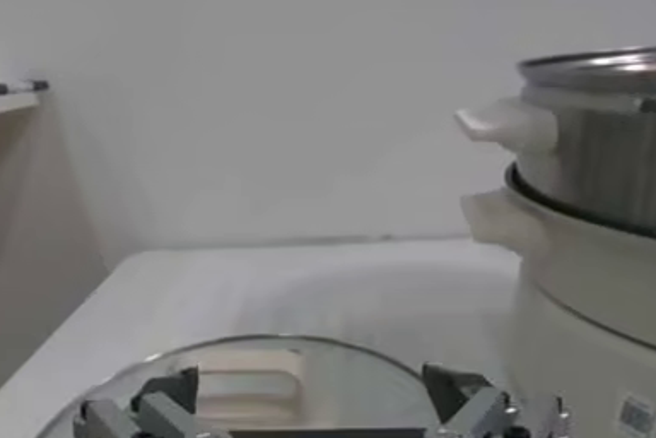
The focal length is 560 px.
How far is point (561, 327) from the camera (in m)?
0.319
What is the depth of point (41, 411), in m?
0.413
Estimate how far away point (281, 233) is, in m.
0.710
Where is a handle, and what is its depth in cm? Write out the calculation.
Position in the image: (515, 124)
Endpoints: (460, 125), (556, 125)
Apparent size = 556 - 460 = 96 px
Physical size ≈ 5.0 cm
Depth = focal length × physical size / apparent size = 560 × 5.0 / 96 = 29.2 cm
